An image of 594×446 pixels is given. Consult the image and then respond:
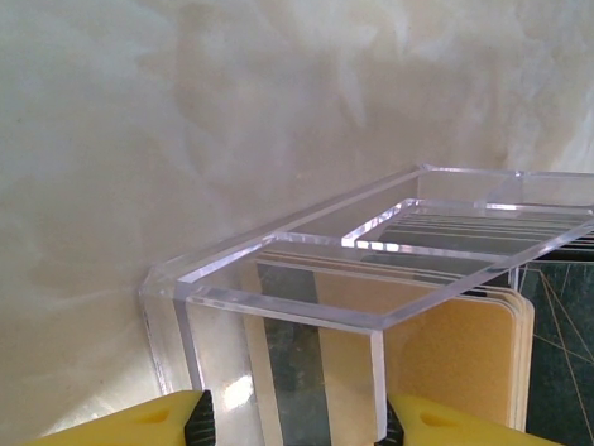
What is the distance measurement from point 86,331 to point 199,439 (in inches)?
1.18

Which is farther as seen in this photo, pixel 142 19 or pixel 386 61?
pixel 386 61

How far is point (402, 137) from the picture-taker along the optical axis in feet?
0.480

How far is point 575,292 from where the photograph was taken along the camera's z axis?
0.325 feet

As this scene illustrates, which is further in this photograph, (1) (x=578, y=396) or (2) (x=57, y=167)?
(1) (x=578, y=396)

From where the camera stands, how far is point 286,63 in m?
0.113

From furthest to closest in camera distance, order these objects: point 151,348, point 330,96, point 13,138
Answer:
point 330,96 → point 151,348 → point 13,138

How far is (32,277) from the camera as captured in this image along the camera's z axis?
0.277ft

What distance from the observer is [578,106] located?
0.231 m

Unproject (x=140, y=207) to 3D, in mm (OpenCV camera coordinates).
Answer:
(-30, -3, 96)

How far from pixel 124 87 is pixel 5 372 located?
2.13 inches

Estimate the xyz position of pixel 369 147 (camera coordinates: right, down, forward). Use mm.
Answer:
(20, -21, 137)

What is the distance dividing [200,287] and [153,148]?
2.9 cm

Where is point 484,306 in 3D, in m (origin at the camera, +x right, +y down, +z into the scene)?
(0.032, 0.014, 0.085)

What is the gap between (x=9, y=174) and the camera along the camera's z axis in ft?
0.261

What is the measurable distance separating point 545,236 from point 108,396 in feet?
0.310

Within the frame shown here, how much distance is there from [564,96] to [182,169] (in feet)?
0.615

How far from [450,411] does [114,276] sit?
6.5 centimetres

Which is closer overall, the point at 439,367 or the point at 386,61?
the point at 439,367

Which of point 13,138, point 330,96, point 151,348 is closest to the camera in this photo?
point 13,138

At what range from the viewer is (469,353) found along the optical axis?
88mm

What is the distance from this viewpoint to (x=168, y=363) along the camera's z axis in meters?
0.106

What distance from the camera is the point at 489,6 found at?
0.165m
